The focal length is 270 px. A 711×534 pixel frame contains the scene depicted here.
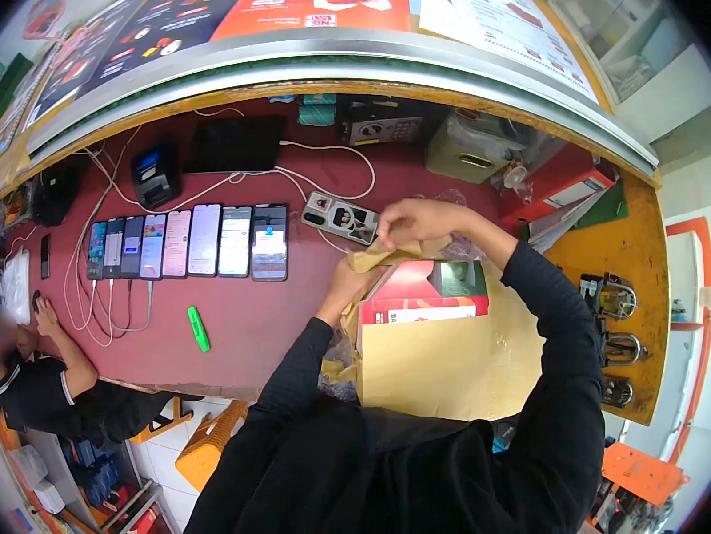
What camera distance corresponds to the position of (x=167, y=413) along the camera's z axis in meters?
0.980

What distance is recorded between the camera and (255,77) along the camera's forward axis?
21.3 cm

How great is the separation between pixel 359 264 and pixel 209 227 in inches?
14.47

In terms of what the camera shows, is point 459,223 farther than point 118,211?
No

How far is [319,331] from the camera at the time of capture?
0.429 metres

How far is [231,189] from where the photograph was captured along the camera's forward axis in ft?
1.884

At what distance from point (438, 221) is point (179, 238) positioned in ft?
1.835

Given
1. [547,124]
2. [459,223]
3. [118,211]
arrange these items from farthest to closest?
[118,211] → [459,223] → [547,124]

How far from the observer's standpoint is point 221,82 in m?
0.213

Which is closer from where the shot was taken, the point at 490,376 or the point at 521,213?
the point at 490,376

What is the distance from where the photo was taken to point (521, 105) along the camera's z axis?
0.677 feet

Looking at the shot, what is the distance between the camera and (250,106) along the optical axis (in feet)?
1.978

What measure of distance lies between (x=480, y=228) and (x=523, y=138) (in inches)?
12.55

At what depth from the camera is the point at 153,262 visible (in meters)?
0.530

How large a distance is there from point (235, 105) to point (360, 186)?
40.2cm

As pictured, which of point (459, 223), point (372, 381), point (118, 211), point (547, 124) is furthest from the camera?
point (118, 211)

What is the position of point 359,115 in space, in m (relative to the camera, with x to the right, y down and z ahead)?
(0.011, -0.299, 0.483)

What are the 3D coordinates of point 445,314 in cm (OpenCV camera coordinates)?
(13.7, 7.2, 39.5)

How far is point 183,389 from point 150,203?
457 mm

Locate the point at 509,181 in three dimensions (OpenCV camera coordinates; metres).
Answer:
(0.348, -0.193, 0.524)

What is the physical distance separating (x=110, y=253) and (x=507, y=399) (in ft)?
3.193

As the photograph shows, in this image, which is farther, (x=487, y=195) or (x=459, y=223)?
(x=487, y=195)

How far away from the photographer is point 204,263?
544 mm
